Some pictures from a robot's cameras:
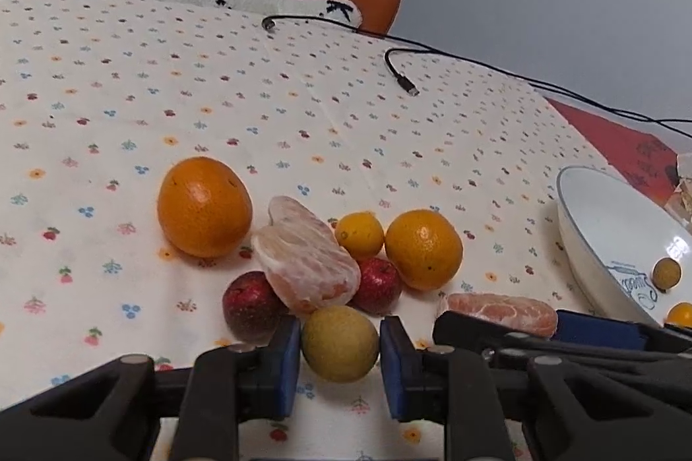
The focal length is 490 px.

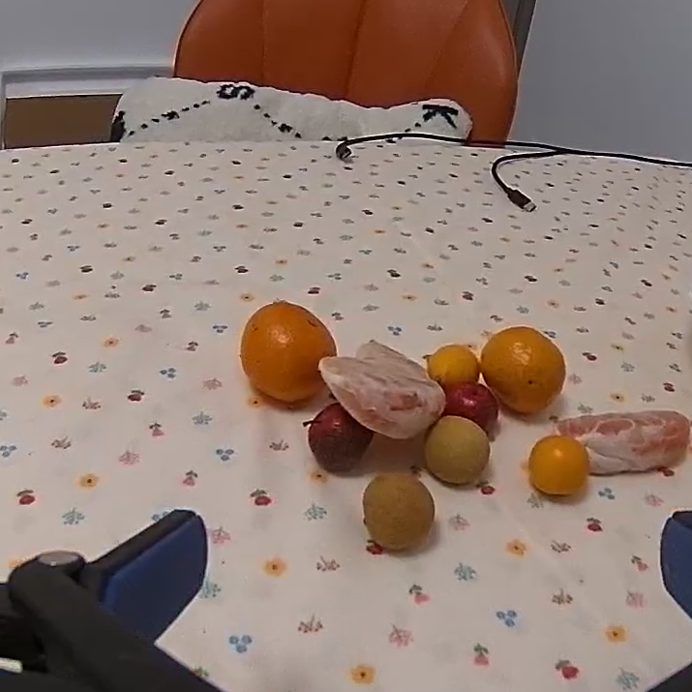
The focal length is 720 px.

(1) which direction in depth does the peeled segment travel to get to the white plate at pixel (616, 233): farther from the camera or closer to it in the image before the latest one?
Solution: farther
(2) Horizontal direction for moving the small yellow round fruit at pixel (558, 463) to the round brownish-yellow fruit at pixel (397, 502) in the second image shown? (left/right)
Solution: left
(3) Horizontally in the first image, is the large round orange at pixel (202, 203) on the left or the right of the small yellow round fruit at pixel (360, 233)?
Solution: left
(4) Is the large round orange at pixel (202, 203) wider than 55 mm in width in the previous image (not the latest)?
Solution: no
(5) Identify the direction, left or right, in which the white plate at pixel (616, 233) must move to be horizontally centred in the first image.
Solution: left
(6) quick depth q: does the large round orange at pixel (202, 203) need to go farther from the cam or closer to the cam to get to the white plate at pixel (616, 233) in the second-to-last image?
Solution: farther
